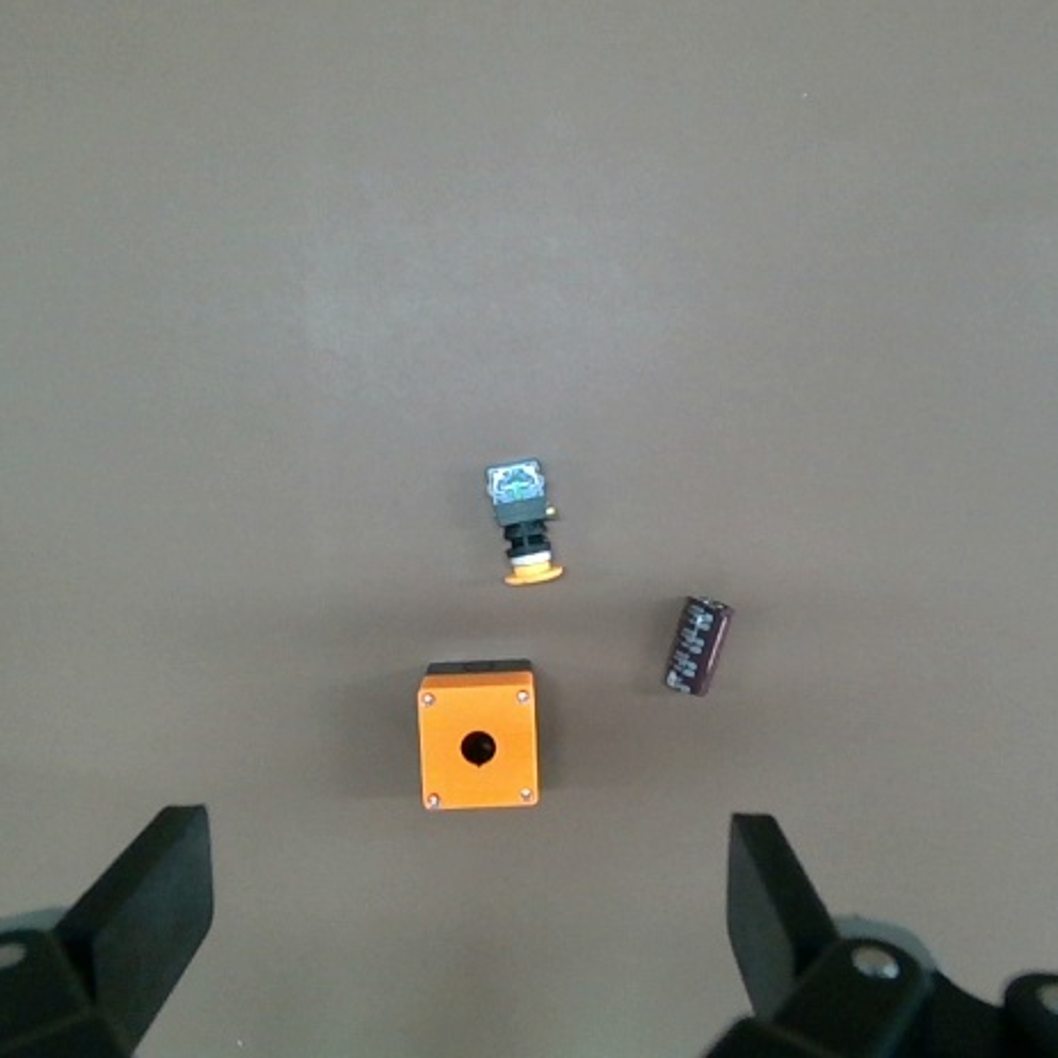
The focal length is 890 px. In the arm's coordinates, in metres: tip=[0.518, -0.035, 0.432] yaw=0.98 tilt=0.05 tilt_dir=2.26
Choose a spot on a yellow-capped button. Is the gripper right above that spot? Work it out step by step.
Yellow-capped button: at (526, 526)
Where the gripper would land: (505, 555)
Gap right in the image ≈ 0.014 m
Gap up in the image ≈ 0.022 m
Image right, in the arm's axes = (cos(yaw), sin(yaw)) = (cos(0.98), sin(0.98)) = (0.557, 0.830)
Image up, in the arm's axes = (-sin(yaw), cos(yaw)) = (-0.830, 0.557)
Move = gap right * image right + gap up * image up = 0.014 * (0.557, 0.830) + 0.022 * (-0.830, 0.557) = (-0.010, 0.024) m
Goal = tip + move = (0.518, -0.035) + (-0.010, 0.024) = (0.508, -0.011) m
Distance to move = sqrt((-0.010)^2 + 0.024^2) = 0.026 m
Lined up (within 0.02 m)? 0.026 >= 0.02, so no
